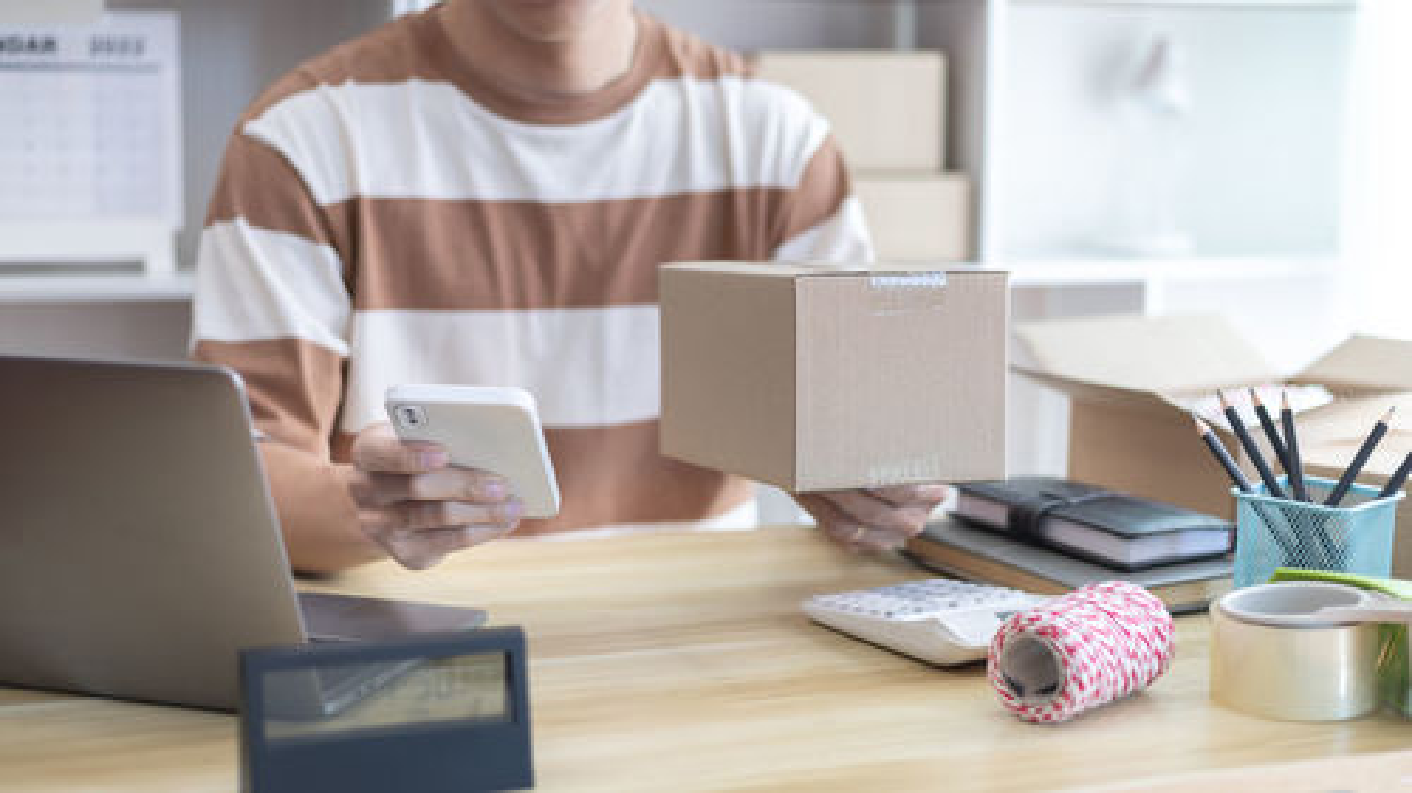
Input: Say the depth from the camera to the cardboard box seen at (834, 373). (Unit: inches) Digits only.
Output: 48.5
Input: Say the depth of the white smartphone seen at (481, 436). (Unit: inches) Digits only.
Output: 47.5
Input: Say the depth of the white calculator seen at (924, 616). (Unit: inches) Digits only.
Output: 48.2
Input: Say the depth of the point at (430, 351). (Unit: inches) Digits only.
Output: 66.8
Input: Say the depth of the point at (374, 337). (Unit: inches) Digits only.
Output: 65.7
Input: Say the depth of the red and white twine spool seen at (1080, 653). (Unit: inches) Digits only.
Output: 44.0
